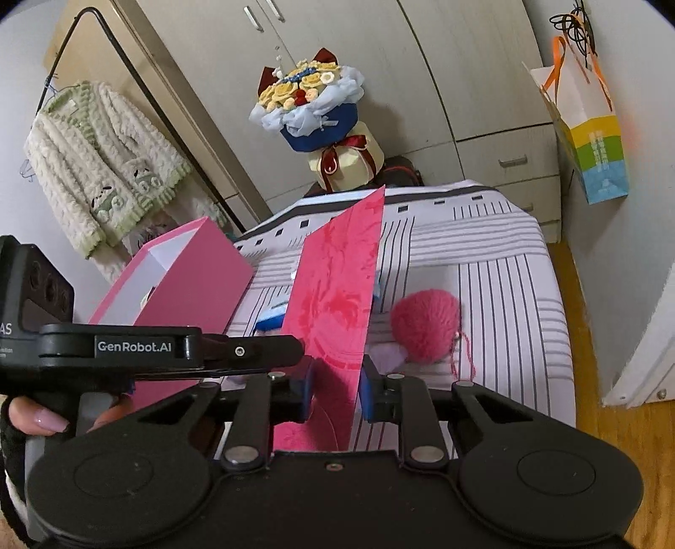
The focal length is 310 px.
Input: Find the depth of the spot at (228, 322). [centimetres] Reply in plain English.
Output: The z-distance from the camera to the spot at (228, 322) is 39.6 centimetres.
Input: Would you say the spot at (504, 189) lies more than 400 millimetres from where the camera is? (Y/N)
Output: Y
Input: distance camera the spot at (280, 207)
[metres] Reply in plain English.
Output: The distance from the camera to the spot at (280, 207) is 1.142 metres.
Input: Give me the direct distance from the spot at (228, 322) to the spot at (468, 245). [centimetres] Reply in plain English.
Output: Measured in 3D, the distance from the spot at (228, 322) to the spot at (468, 245) is 30.9 centimetres.
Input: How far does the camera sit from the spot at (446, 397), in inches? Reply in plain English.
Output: From where the picture was taken, the spot at (446, 397) is about 3.6 inches away.
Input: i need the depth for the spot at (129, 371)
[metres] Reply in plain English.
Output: From where the picture was taken, the spot at (129, 371) is about 0.111 metres away.
